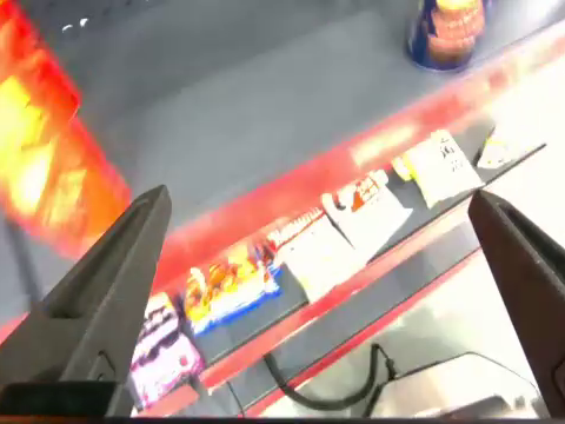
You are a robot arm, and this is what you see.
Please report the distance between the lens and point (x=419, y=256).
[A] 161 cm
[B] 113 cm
B
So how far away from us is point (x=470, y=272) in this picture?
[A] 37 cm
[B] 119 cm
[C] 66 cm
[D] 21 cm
B
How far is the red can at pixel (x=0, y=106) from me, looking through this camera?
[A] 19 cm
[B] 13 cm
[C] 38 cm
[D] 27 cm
A
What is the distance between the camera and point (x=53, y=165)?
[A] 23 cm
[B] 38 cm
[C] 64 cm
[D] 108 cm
A
